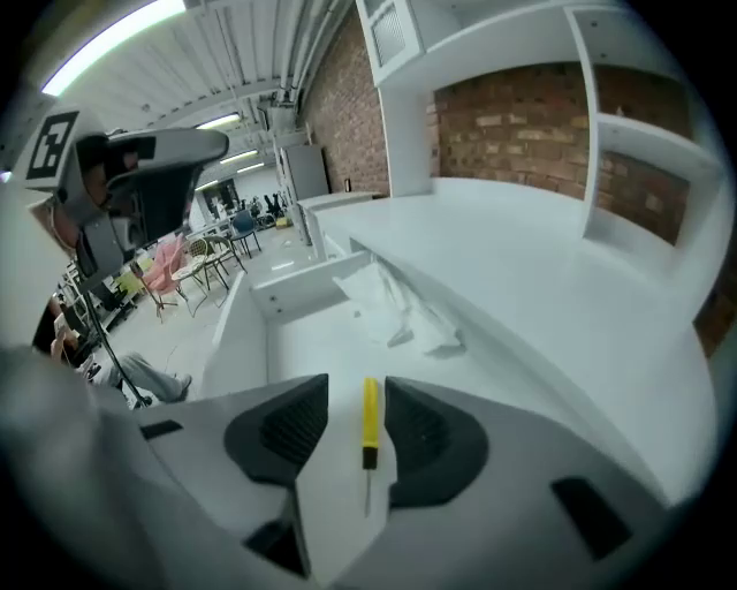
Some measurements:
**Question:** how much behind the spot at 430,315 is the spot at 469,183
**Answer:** around 0.321 m

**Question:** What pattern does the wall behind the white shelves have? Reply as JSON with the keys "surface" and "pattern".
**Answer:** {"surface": "wall", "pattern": "brick"}

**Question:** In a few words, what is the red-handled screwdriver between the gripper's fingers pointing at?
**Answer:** Its handle is yellow and black, not red.

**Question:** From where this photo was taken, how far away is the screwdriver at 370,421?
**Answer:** around 0.169 m

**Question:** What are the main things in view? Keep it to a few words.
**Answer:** Gripper, screwdriver, open drawer, white desk, shelves, chairs

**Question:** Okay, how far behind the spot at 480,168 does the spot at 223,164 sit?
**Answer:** around 2.906 m

